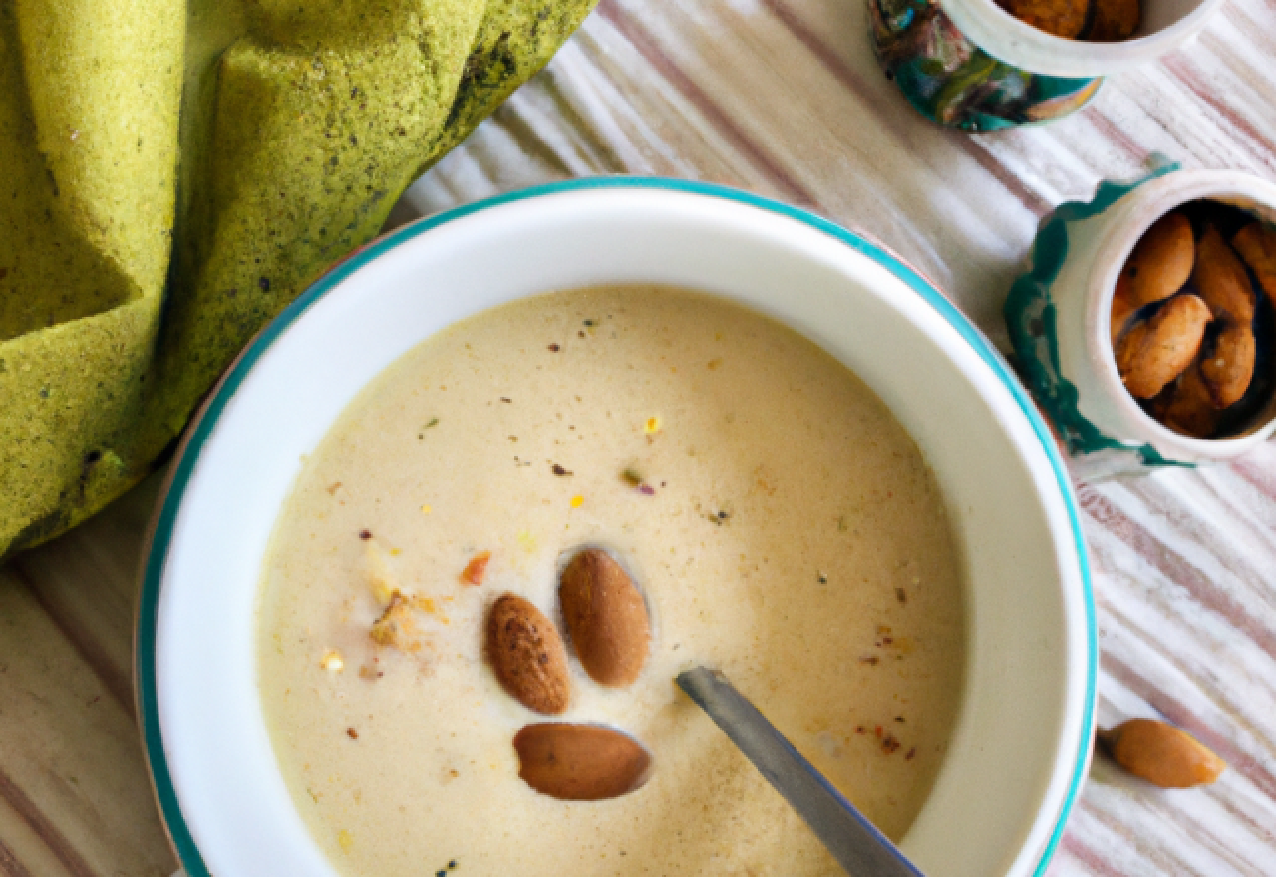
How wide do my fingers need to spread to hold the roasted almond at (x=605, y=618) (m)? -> About 0.013 m.
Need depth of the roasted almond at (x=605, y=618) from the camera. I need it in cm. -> 21.9 cm or so.
